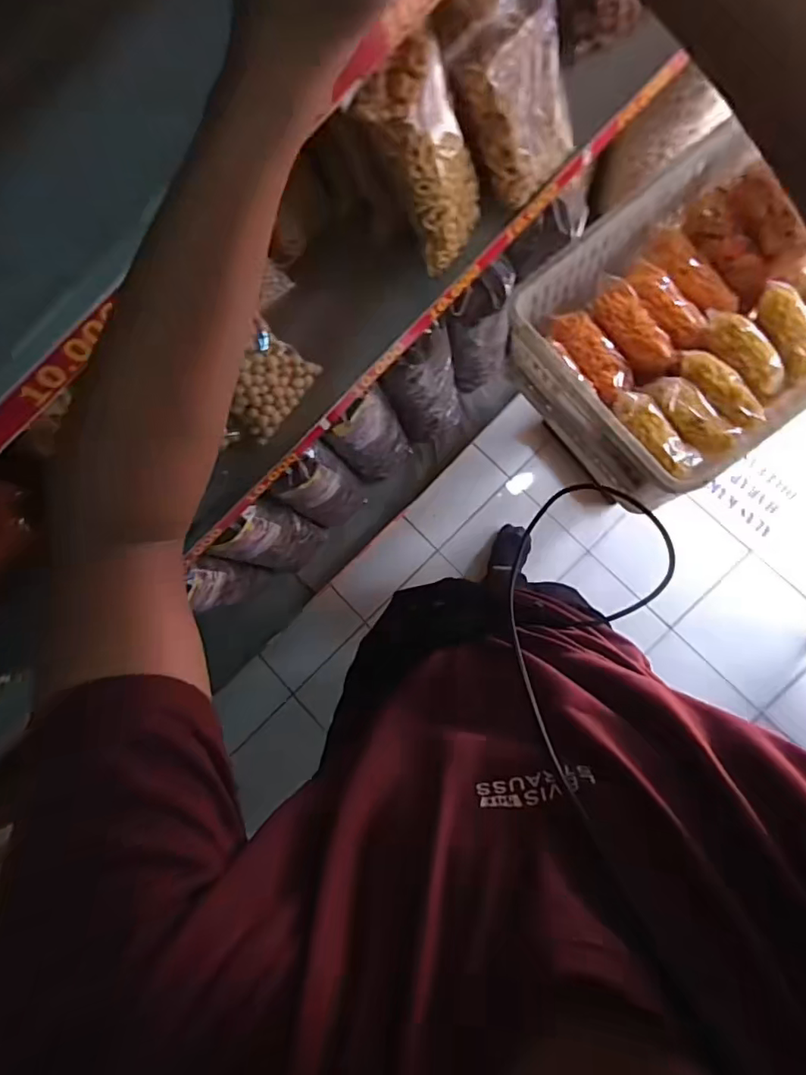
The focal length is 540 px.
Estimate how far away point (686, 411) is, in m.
0.80
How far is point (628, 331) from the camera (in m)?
0.90
